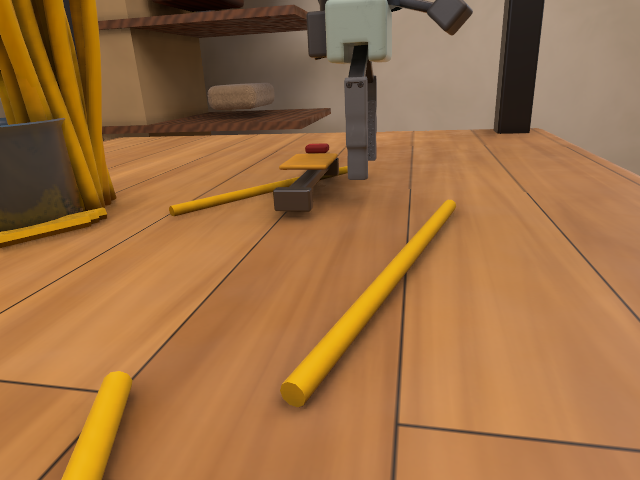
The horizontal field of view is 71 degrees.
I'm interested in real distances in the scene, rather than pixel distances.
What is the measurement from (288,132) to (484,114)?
1082mm

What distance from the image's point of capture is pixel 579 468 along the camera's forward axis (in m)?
0.124

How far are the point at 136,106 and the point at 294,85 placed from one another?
951mm

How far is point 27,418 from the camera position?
153 millimetres

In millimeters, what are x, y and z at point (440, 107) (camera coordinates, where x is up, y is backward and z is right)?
(710, -2390, 645)

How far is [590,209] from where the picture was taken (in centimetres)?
33.8

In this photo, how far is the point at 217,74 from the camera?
8.424ft

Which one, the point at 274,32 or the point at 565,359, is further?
the point at 274,32

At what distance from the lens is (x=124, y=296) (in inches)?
9.34

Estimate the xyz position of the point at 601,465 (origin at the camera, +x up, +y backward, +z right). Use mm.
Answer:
(-63, -124, 78)

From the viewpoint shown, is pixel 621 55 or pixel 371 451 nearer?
pixel 371 451

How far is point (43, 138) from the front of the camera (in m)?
0.333

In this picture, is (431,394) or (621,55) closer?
(431,394)

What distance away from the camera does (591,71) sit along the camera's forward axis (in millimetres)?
2194

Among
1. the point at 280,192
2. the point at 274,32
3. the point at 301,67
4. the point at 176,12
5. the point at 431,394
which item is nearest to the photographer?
the point at 431,394

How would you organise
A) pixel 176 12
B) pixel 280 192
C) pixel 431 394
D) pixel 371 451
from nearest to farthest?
1. pixel 371 451
2. pixel 431 394
3. pixel 280 192
4. pixel 176 12

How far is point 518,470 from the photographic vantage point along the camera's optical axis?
12.4 cm

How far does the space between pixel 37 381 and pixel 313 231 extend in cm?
19.2

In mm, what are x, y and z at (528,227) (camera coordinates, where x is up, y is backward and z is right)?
(9, -307, 144)

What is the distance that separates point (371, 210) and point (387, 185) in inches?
3.37

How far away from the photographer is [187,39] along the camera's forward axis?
2.178 m

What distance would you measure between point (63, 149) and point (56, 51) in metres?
0.073

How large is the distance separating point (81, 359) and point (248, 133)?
2583 mm
